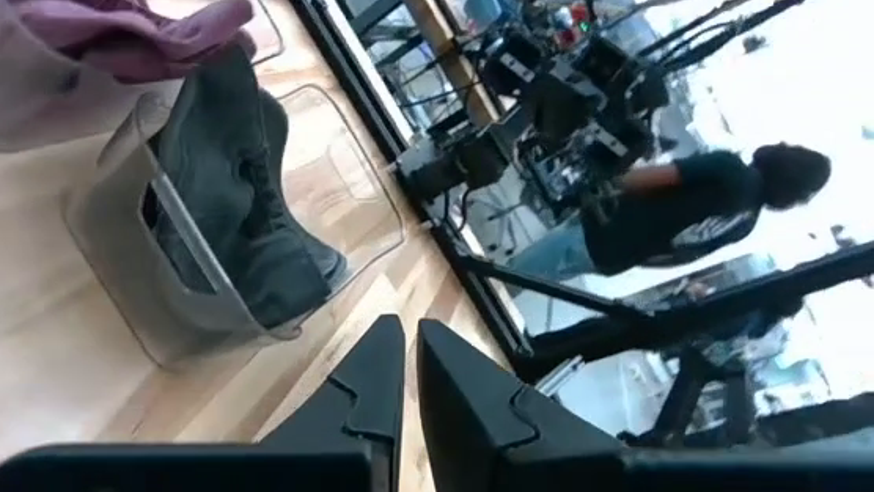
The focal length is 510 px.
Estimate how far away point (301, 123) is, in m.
0.693
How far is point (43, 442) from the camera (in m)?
0.274
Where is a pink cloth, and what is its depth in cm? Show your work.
Location: (79, 22)
Endpoints: (25, 25), (241, 25)
Apparent span = 241 − 25 = 216 px
Real span ≈ 12.0 cm
Depth = focal length × real span / apparent span = 510 × 12.0 / 216 = 28.3 cm
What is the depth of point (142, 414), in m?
0.325
